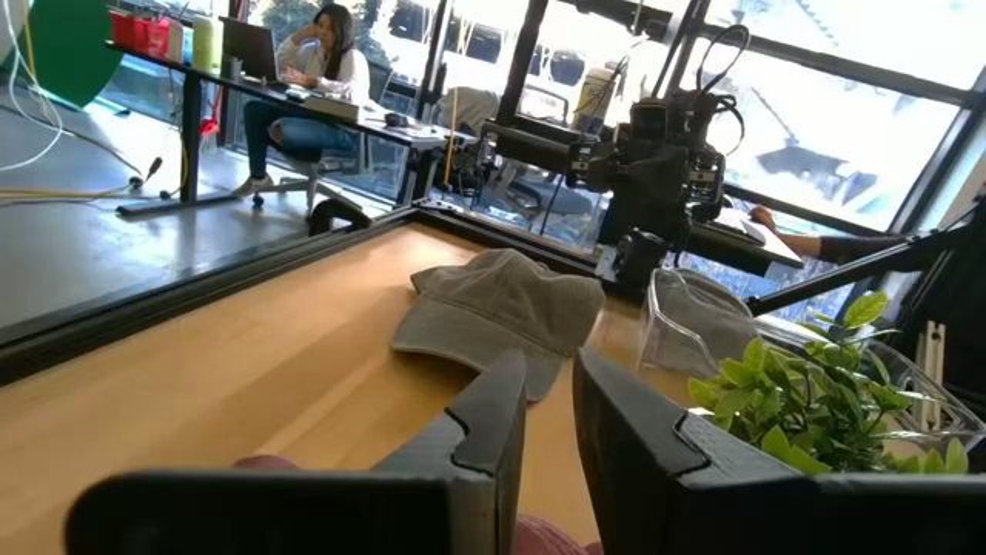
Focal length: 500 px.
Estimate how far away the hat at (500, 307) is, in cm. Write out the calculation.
Actual size ≈ 11.5 cm
Endpoints: (477, 369), (520, 255)
Size in the image = √((520 − 477)² + (369 − 255)²) = 122 px
Depth = focal length × actual size ÷ size in the image = 500 × 11.5 ÷ 122 = 47.1 cm
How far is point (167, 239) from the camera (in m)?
2.303
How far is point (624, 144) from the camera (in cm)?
60.1
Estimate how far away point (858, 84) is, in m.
2.900
